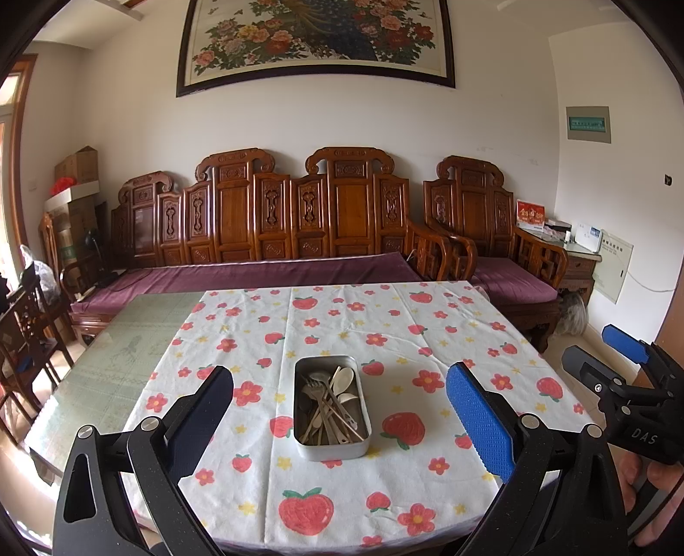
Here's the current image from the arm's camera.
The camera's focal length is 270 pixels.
Measured from the camera, the strawberry tablecloth seen at (427,331) is 692 mm away.
The z-distance from the camera to the spot at (233,236) is 1501 mm.
Along the optical axis, the spot at (171,130) is offset behind the spot at (252,355) by 698 mm.
Compared with the spot at (310,375), the spot at (244,246) is farther from the lens by 1016 mm.
In the real scene, the spot at (414,411) and the strawberry tablecloth seen at (427,331) are separated by 284 mm, point to point.
The z-distance from the camera to the spot at (302,270) is 1347 mm.
In camera coordinates, the spot at (414,411) has a depth of 448 mm.
